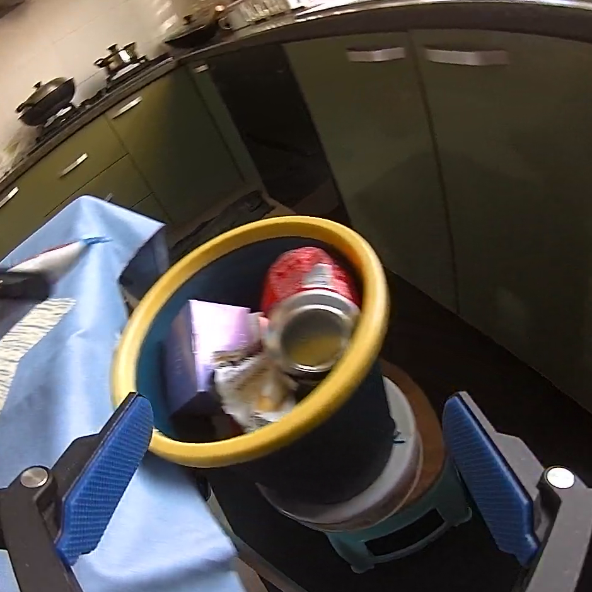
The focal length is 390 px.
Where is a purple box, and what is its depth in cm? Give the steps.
Pixel: (204, 328)
Endpoints: (196, 414), (213, 302)
Span in the image = √((213 − 196)² + (414 − 302)²) = 113 px
Actual span ≈ 8.9 cm
Depth = focal length × actual span / span in the image = 390 × 8.9 / 113 = 30.7 cm
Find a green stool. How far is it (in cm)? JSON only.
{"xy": [362, 548], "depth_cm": 51.5}
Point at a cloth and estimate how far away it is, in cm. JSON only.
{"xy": [151, 557], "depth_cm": 15.6}
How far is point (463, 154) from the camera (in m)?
0.53
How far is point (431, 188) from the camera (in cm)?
66.3
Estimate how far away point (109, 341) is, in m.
0.31
